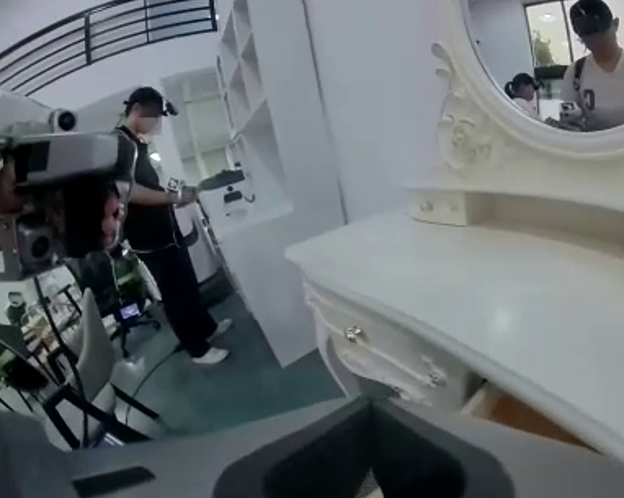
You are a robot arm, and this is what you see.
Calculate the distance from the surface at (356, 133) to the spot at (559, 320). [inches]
36.1 inches
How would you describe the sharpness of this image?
Somewhat soft and blurry
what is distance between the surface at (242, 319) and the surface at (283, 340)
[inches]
28.7 inches
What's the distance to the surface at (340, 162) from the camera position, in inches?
43.3 inches
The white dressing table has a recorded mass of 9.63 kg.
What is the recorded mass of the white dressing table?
9.63 kg
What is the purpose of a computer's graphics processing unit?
It performs many calculations in parallel, chiefly to render images and video.
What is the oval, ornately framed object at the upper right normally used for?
It is normally used for viewing one's own reflection.
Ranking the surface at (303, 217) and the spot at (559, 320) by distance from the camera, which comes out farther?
the surface at (303, 217)
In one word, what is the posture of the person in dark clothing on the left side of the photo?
Standing
